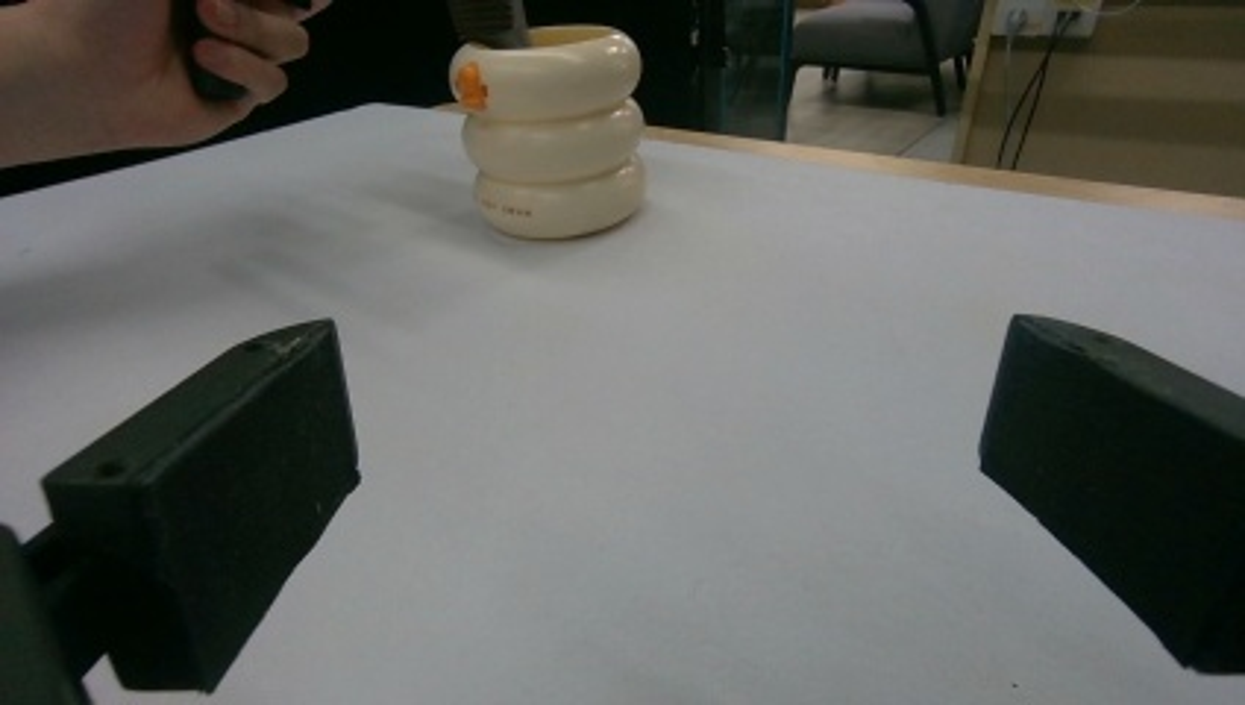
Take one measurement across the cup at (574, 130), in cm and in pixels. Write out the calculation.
Actual span ≈ 9.9 cm
Edge pixels: (461, 140), (643, 124)
Span in the image = √((643 − 461)² + (140 − 124)²) = 183 px
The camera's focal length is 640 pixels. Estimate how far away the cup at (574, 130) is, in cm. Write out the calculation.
Distance = focal length × actual span / span in the image = 640 × 9.9 / 183 = 34.6 cm
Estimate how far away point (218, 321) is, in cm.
30.9
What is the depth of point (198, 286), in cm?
34.4
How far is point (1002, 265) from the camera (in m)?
0.301
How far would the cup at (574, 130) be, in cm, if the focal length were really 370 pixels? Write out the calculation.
Distance = focal length × actual span / span in the image = 370 × 9.9 / 183 = 20.0 cm
